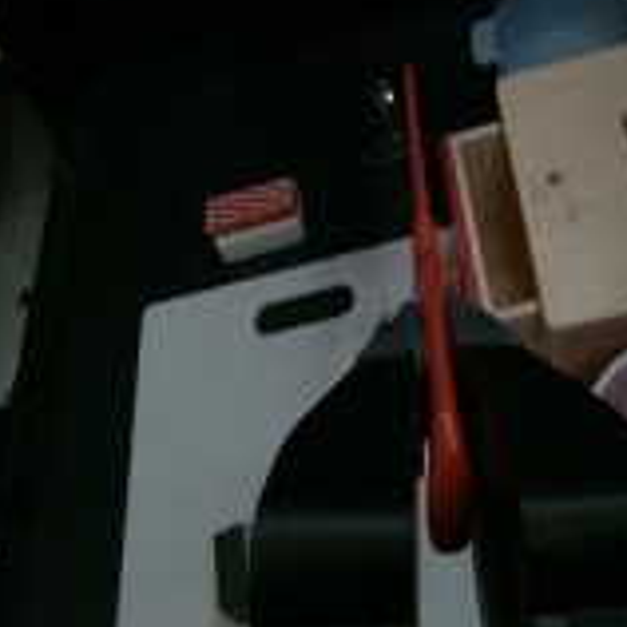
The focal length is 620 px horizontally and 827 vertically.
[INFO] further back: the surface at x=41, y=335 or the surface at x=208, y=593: surface at x=41, y=335
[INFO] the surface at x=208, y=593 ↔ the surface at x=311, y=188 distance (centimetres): 26.0
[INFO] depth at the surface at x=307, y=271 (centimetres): 50.3
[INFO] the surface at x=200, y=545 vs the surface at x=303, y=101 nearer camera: surface at x=200, y=545
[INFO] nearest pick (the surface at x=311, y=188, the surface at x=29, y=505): surface at x=29, y=505
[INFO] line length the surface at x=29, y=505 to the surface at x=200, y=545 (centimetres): 12.6
